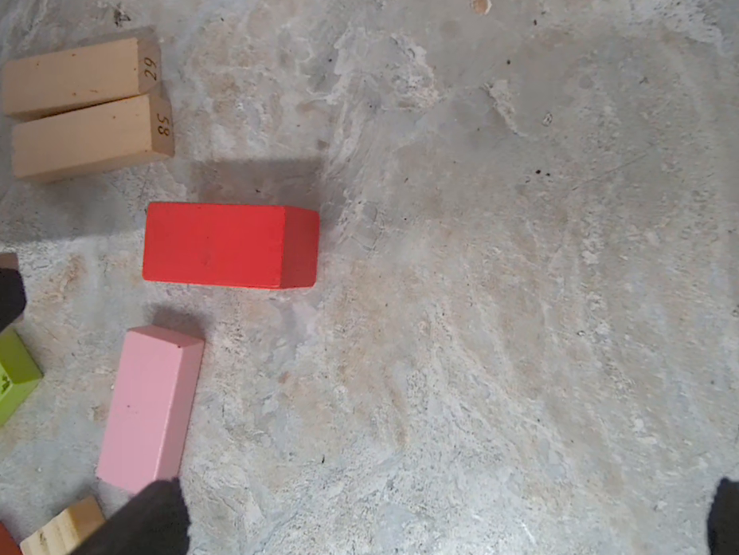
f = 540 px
**Question:** Splitting the image down the middle, would the right piece hold less or more of the pink block at column 139, row 454 than the left piece?
**Answer:** less

**Question:** Suppose a haze effect is added that grows stronger toward the top of the picture; which of the pink block at column 139, row 454 or the tan bar at column 76, row 78 looks hazier?
**Answer:** the tan bar

**Question:** Facing the lens head-on, would the tan bar at column 76, row 78 be off to your right or left?
**Answer:** right

**Question:** Say the pink block at column 139, row 454 is blown leftward. Does it drift toward the middle or the edge of the image?
**Answer:** the edge

